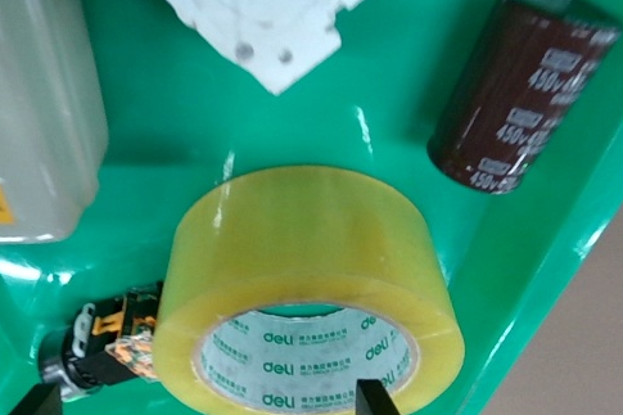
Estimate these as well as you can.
Operator: Suppose the robot spins its wrist half a turn around the camera's viewing axis. Would the dark capacitor then appear right or left of the tape?
Robot: left
Operator: Moving the tape only sideways to close the gap with the dark capacitor, does it go right or left?
Robot: right
